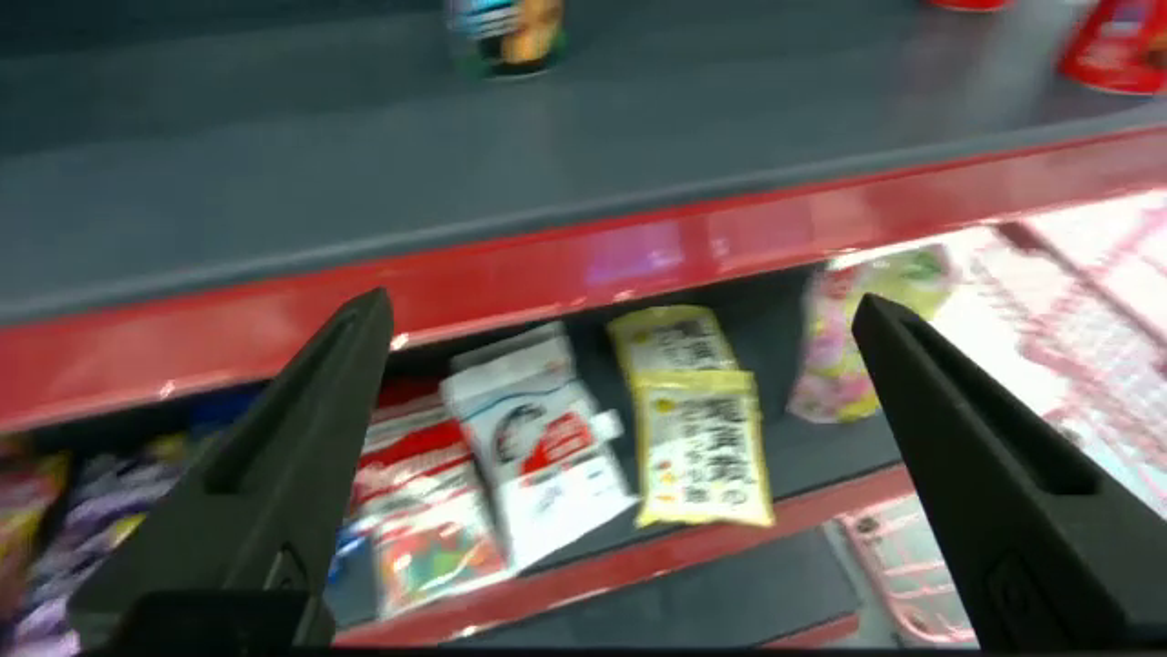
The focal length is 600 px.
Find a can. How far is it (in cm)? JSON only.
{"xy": [504, 30], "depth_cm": 35.2}
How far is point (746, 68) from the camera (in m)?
0.38
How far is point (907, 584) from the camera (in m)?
1.00
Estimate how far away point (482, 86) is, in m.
0.37
